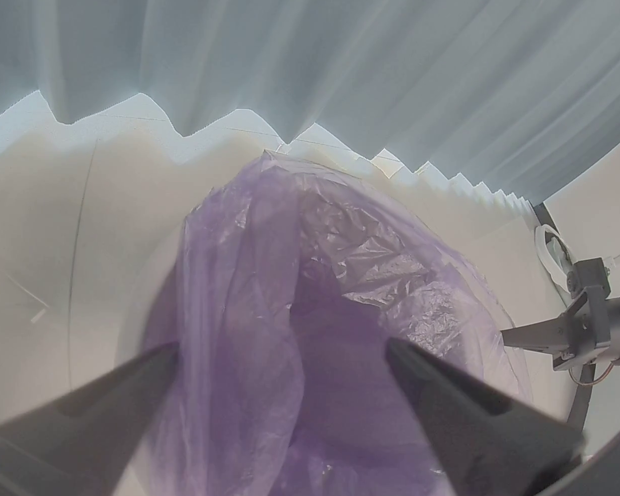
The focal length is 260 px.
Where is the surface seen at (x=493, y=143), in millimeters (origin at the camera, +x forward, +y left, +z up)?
(696, -590, 309)

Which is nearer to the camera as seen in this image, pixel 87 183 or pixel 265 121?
pixel 87 183

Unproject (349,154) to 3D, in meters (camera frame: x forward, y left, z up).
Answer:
(0.636, -0.104, 0.236)

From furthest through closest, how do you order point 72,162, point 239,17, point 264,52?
1. point 264,52
2. point 72,162
3. point 239,17

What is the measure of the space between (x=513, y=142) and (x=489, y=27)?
0.573m

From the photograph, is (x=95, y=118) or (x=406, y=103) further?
(x=406, y=103)

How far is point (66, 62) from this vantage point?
191 mm

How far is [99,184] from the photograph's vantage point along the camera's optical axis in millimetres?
301

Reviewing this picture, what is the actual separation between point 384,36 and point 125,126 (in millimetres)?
505

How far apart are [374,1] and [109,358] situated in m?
0.573

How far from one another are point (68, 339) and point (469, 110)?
847 mm

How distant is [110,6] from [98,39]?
0.049 metres

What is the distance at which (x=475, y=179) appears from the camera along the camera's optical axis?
0.918 metres

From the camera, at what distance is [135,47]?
0.888 feet

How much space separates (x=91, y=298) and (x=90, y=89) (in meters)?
0.306

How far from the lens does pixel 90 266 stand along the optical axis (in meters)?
0.263

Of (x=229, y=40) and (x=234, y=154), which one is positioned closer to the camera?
(x=229, y=40)

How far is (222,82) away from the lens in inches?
13.66

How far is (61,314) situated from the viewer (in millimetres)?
225

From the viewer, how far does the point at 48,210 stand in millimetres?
248

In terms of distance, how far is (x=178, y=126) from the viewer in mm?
358

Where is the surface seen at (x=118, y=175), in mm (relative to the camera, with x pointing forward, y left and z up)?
(323, 291, 105)

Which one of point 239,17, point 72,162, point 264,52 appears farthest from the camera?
point 264,52
